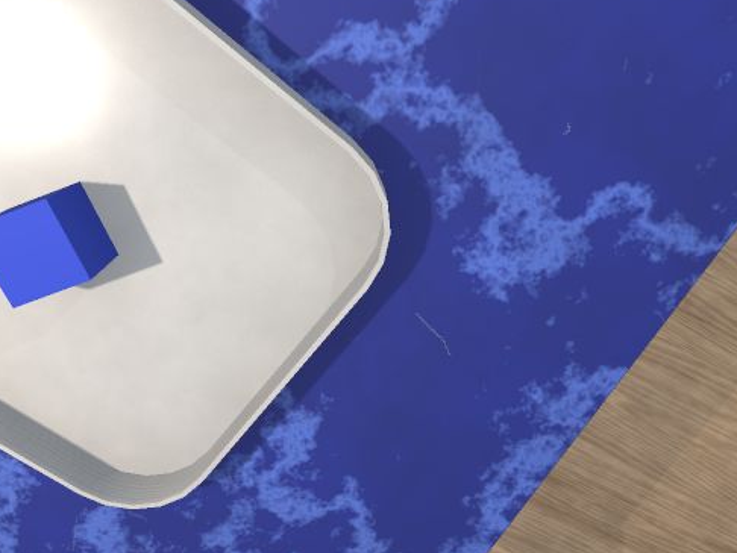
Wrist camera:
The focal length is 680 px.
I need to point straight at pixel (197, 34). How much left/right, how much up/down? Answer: 67 mm to the left, then 54 mm up
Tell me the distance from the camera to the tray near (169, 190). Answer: about 315 mm
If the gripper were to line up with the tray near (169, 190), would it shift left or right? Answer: left
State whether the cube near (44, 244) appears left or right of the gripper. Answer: left
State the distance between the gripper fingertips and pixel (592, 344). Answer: about 296 mm
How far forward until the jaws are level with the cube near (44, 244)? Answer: about 209 mm
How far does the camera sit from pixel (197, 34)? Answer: about 290 mm
